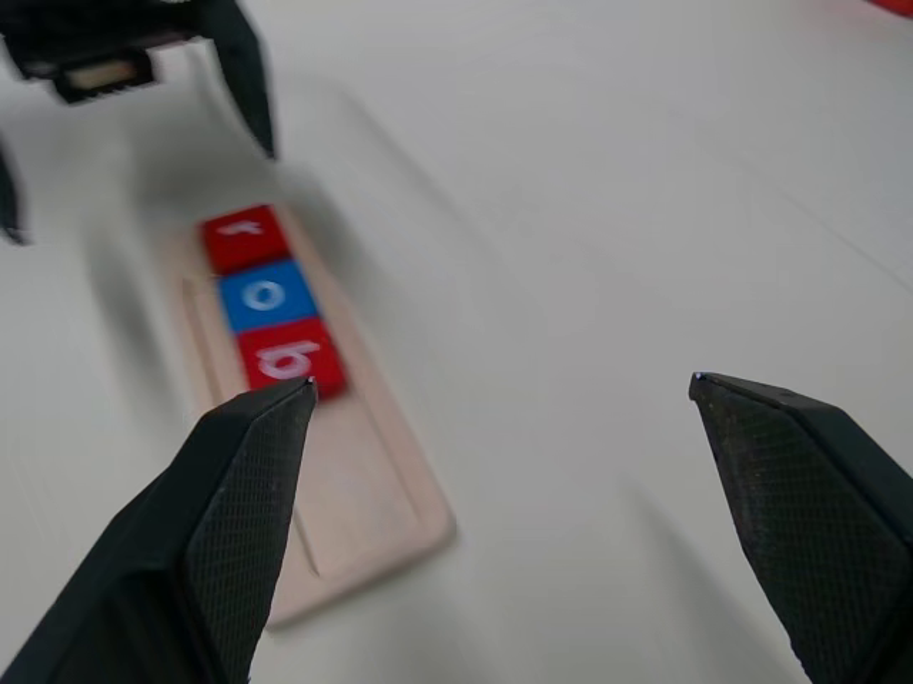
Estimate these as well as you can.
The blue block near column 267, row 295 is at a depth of 8 inches.
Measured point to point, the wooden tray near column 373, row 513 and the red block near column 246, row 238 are 5 inches apart.
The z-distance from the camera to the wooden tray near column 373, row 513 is 7 inches.
